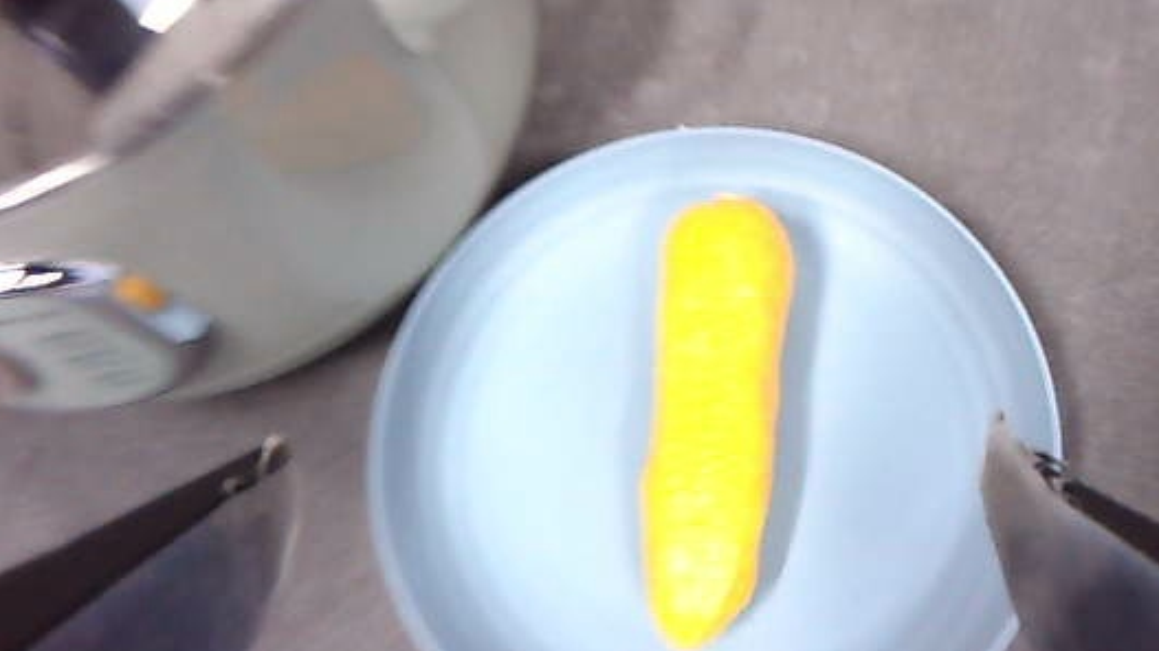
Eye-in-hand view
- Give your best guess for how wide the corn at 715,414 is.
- roughly 36 mm
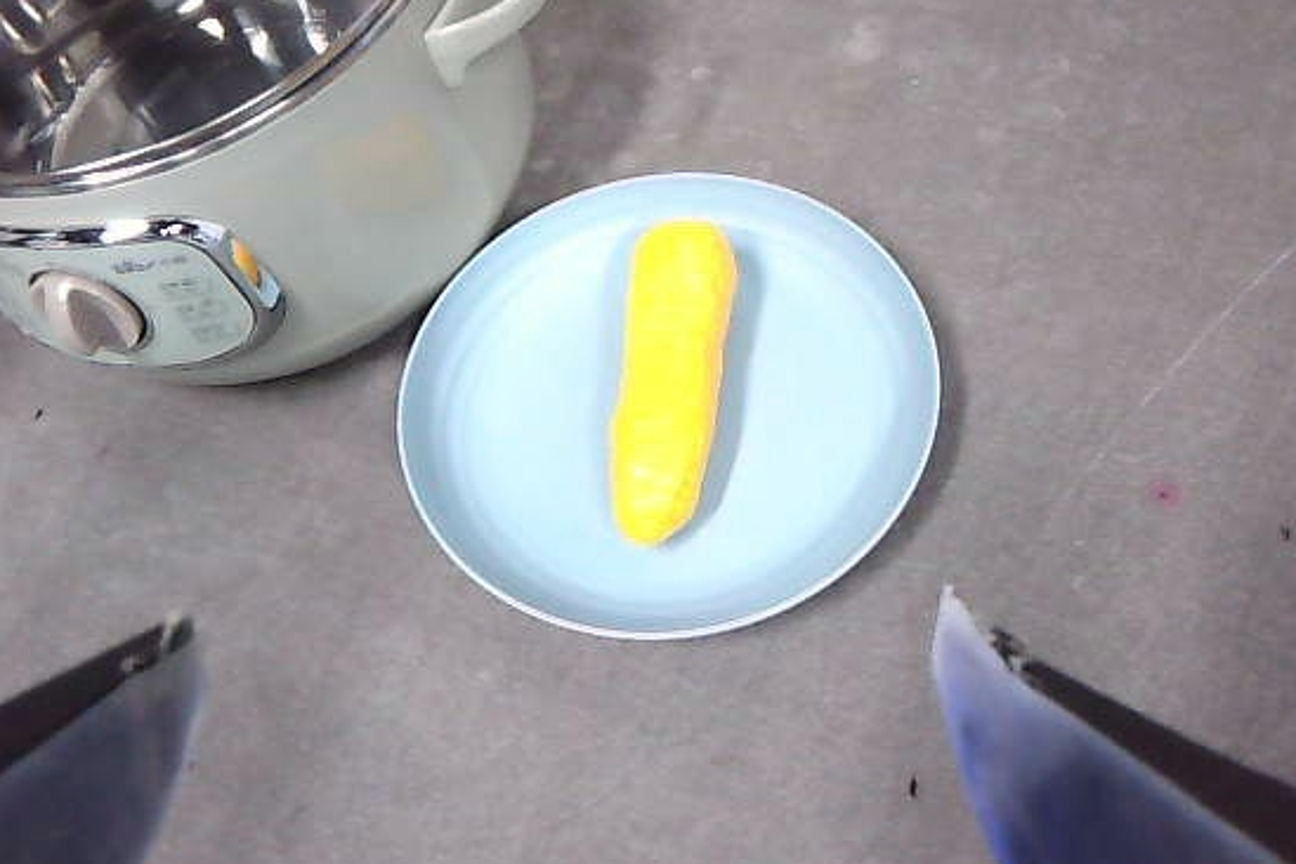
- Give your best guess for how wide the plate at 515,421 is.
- roughly 199 mm
